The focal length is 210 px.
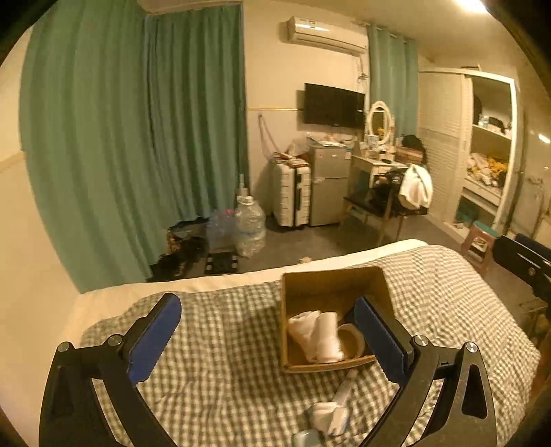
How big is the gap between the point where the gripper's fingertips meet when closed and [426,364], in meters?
0.10

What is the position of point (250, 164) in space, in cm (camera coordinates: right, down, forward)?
(-17.8, -73.0, 210.5)

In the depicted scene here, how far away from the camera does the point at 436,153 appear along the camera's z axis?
1.92 m

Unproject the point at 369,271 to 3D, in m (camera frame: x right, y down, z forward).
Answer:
(0.222, 0.079, 0.421)

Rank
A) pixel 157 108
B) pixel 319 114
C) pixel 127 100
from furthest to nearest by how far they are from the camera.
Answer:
1. pixel 319 114
2. pixel 157 108
3. pixel 127 100

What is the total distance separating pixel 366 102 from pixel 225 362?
105.09 inches

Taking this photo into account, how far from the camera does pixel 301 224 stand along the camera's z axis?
81.18 inches

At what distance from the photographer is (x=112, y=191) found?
1.00 meters

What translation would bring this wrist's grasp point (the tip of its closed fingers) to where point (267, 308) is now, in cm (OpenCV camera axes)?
(-0.1, 14.1, 35.6)

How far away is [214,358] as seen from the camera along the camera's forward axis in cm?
38.1

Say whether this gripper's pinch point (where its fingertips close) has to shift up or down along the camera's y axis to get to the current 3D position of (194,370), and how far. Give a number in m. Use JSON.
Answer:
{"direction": "down", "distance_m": 0.230}

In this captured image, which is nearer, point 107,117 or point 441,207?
point 107,117

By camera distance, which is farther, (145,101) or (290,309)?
(145,101)

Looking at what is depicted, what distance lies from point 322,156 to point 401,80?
1711mm

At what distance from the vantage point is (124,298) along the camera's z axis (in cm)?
57.8

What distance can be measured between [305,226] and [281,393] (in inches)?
74.84

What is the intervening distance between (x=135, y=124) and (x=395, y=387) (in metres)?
2.07

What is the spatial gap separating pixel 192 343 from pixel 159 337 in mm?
367

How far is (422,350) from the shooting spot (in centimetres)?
5.7

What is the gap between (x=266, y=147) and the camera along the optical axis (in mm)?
2030

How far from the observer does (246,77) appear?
164.4 cm

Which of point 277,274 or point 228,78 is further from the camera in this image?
point 228,78

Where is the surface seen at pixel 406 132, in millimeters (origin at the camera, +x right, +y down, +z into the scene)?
(1814, -1344, 2097)

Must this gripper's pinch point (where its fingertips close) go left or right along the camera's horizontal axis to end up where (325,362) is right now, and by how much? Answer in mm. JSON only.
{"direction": "right", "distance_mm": 104}

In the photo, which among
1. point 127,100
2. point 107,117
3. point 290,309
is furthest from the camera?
point 127,100

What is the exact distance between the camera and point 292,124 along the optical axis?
1946 millimetres

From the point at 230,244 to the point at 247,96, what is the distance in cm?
145.9
